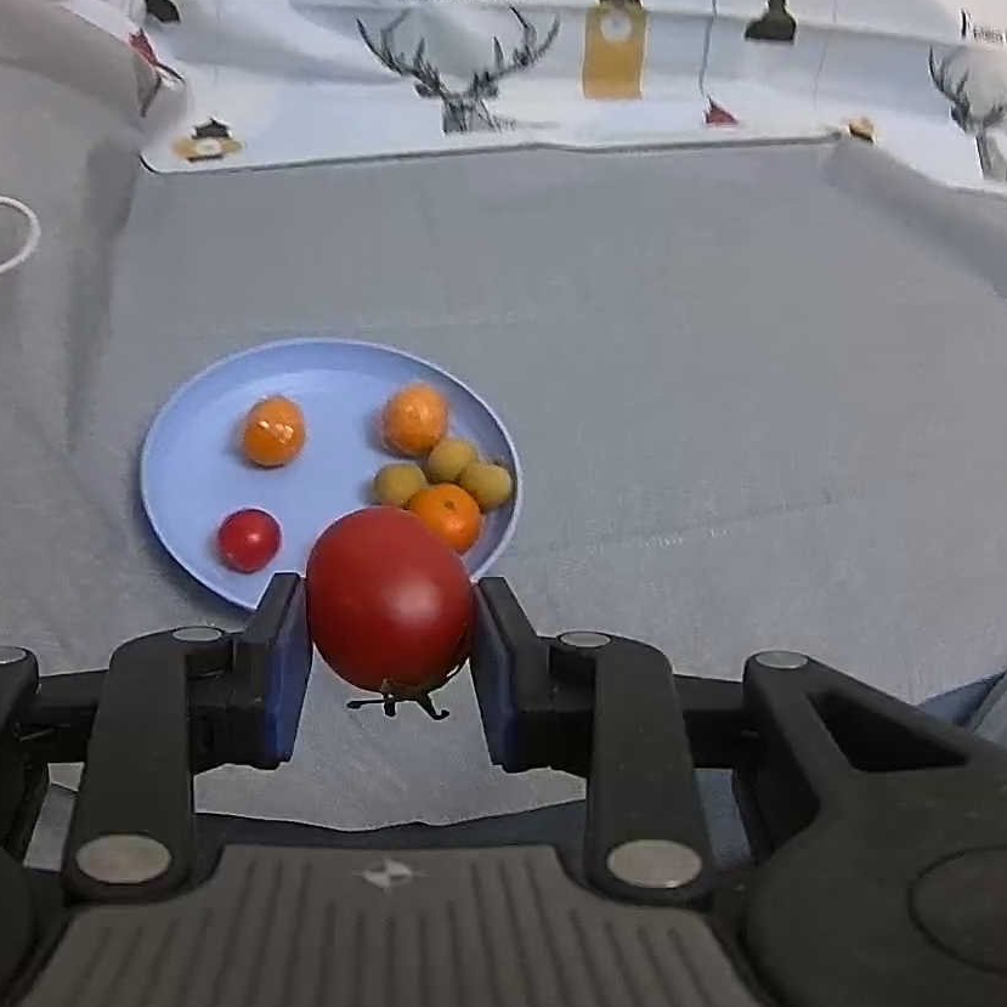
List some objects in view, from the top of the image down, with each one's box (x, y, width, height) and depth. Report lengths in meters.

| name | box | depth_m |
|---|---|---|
| light blue plate | [140, 338, 381, 272] | 0.482 |
| orange tangerine | [381, 381, 67, 76] | 0.498 |
| orange tangerine | [241, 395, 65, 73] | 0.480 |
| orange tangerine | [406, 483, 76, 71] | 0.451 |
| red cherry tomato | [216, 508, 65, 65] | 0.435 |

